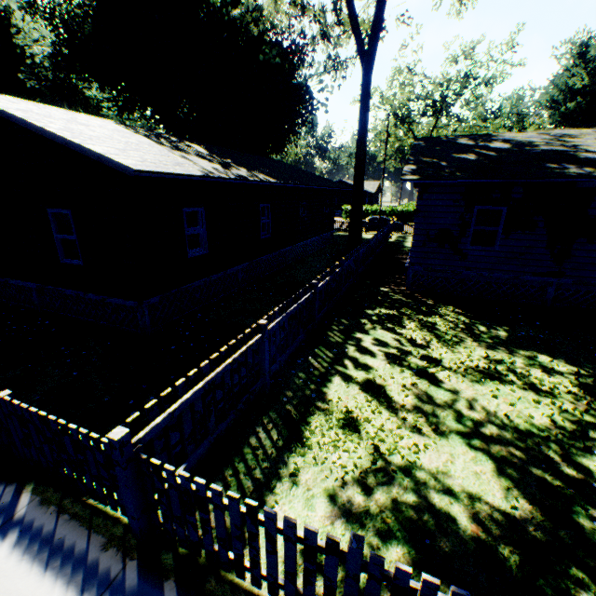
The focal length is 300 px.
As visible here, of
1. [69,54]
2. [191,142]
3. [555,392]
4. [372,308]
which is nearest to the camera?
[555,392]

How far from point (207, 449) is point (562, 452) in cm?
577

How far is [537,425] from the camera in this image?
18.0 feet

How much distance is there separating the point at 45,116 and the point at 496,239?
1511 centimetres

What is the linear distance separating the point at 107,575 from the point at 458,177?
40.7 feet

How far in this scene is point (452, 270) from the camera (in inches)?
475

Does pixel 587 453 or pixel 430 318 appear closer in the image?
pixel 587 453

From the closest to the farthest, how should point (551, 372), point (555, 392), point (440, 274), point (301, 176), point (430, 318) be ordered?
point (555, 392)
point (551, 372)
point (430, 318)
point (440, 274)
point (301, 176)

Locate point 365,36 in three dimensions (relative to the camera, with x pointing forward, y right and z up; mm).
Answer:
(19891, 4506, 17435)

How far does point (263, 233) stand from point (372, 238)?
6.65m

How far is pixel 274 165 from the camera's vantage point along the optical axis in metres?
19.6

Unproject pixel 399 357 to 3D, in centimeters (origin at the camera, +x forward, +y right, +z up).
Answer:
(772, 262, -153)

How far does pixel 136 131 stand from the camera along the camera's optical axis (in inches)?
464

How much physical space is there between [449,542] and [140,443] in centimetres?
387

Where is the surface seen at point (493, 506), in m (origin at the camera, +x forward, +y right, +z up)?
(4.04, 2.65, -2.82)

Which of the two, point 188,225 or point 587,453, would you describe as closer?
point 587,453

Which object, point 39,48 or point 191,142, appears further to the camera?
point 39,48

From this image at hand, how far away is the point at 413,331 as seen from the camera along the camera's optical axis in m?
9.18

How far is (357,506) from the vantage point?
13.2ft

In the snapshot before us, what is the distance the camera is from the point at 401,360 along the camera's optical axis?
754 cm

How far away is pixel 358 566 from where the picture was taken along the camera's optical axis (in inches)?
96.3

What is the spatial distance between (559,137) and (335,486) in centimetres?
1624

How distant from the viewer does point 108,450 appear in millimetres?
3457
